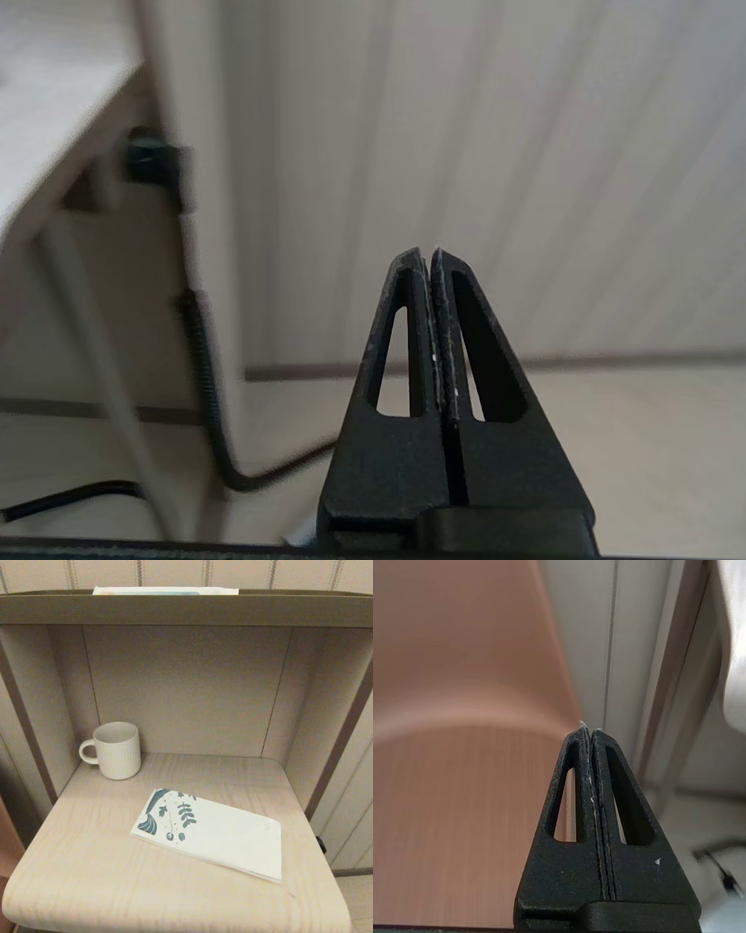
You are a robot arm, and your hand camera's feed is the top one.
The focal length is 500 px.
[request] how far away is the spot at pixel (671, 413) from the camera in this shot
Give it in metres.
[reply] 0.983 metres
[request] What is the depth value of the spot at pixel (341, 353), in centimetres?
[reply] 93.5 centimetres
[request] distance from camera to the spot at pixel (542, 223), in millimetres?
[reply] 773 millimetres
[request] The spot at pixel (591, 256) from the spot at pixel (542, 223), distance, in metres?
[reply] 0.132 metres
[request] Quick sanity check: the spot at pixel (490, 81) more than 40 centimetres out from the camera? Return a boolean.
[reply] True
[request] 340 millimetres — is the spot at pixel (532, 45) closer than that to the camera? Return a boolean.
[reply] False
